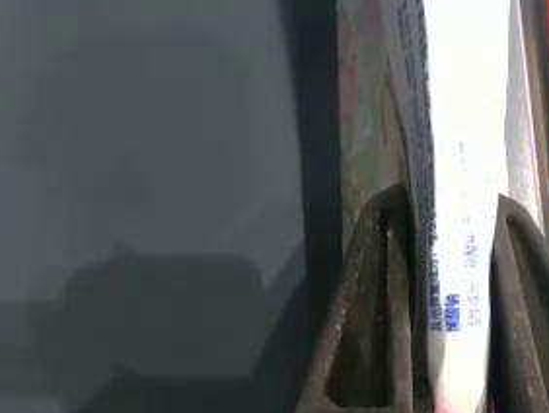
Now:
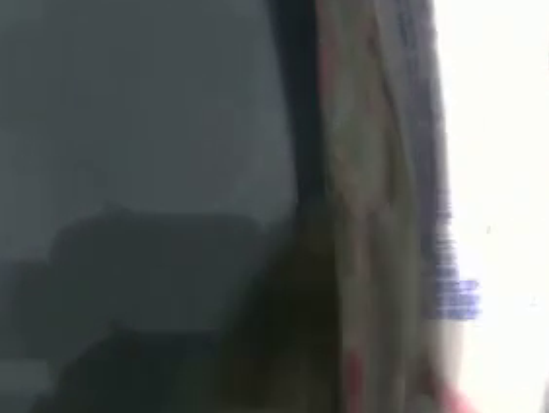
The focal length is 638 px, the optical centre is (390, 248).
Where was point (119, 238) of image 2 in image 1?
[218, 278]
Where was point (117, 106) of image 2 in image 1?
[217, 153]
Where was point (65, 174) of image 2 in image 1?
[167, 217]
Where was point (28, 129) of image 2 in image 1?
[132, 175]
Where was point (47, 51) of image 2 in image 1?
[152, 102]
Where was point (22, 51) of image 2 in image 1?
[128, 102]
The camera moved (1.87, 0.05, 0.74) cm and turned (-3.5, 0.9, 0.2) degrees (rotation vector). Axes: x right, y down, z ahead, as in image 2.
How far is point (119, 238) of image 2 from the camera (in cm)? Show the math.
Same point in image 1: (218, 278)
Lens distortion: small
Corrected for the turn = (218, 278) rotated by (3.5, -0.9, -0.2) degrees = (207, 240)
Parallax in x = 207 - 119 = 88 px
Pixels from centre = 207 - 390 = -183 px
Depth = (focal length · move right - pixels from centre · move ahead) / parallax = (638 · 1.87 - (-183) · 0.74) / 88 = (1193.06 - (-135.42)) / 88 = 1328.48 / 88 = 15.1 cm
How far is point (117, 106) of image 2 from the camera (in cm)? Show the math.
Same point in image 1: (217, 153)
Lens distortion: small
Corrected for the turn = (217, 153) rotated by (3.5, -0.9, -0.2) degrees = (204, 113)
Parallax in x = 204 - 117 = 87 px
Pixels from centre = 204 - 390 = -186 px
Depth = (focal length · move right - pixels from centre · move ahead) / parallax = (638 · 1.87 - (-186) · 0.74) / 87 = (1193.06 - (-137.64)) / 87 = 1330.7 / 87 = 15.3 cm
